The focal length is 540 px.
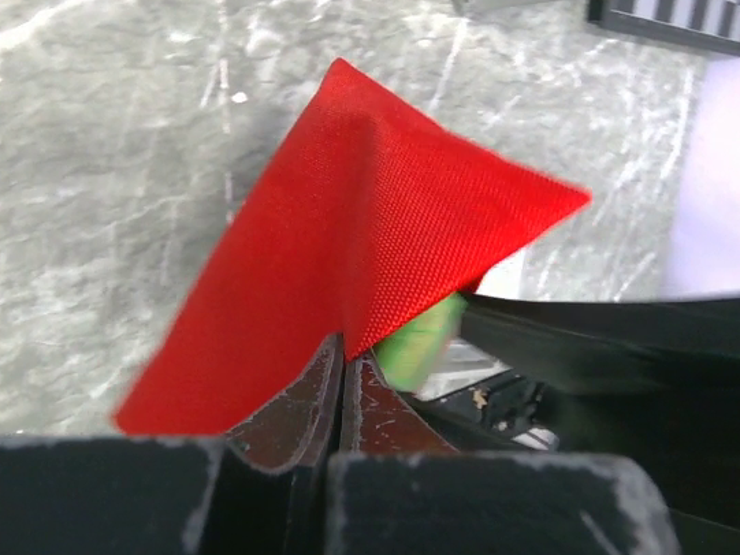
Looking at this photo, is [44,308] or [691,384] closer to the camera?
[691,384]

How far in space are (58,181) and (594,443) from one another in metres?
0.265

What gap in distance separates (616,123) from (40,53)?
1.661 feet

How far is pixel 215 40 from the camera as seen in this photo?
289 millimetres

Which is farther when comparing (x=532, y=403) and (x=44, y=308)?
(x=532, y=403)

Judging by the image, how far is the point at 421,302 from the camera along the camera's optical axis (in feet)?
0.440

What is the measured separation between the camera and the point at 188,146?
29.6cm

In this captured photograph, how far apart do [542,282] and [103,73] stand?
16.87 inches

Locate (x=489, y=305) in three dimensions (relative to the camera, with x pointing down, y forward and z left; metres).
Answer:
(0.009, 0.175, -0.039)

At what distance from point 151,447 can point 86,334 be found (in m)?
0.294

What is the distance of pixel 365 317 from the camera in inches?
5.16

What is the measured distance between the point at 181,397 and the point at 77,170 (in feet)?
0.484

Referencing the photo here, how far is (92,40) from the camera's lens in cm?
25.6

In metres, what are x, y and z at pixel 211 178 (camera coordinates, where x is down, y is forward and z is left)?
(-0.057, 0.309, 0.091)

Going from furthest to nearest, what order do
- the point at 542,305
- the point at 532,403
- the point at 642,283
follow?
the point at 642,283 → the point at 532,403 → the point at 542,305

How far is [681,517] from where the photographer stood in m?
0.119

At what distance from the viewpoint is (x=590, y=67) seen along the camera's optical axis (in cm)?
49.2

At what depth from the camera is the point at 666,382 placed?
0.505ft

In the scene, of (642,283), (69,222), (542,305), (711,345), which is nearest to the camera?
(711,345)

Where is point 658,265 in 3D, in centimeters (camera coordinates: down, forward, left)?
(-1.5, 69.9, -38.0)

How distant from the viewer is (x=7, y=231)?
0.256 meters

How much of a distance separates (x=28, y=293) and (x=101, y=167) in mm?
74
